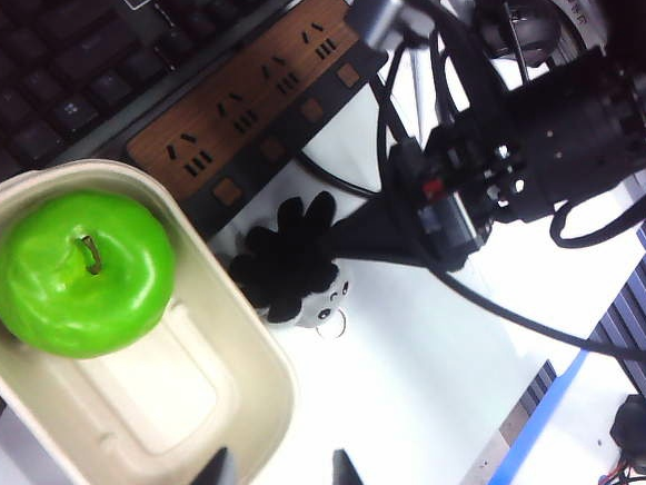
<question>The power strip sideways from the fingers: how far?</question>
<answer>56 millimetres left.</answer>
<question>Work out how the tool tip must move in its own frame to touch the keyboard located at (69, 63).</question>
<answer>126 millimetres left, 39 millimetres up, 207 millimetres forward.</answer>
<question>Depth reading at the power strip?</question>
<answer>Approximately 304 millimetres.</answer>
